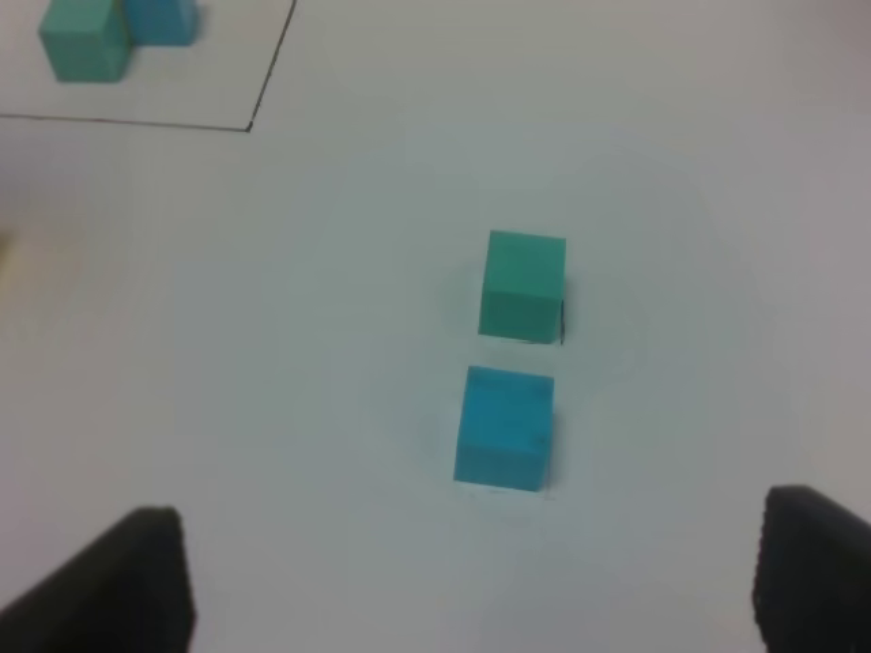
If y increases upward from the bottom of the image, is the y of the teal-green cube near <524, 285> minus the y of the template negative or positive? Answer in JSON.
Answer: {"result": "negative"}
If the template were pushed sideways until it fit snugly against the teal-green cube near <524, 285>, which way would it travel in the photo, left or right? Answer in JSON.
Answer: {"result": "right"}
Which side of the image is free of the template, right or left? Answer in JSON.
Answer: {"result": "right"}
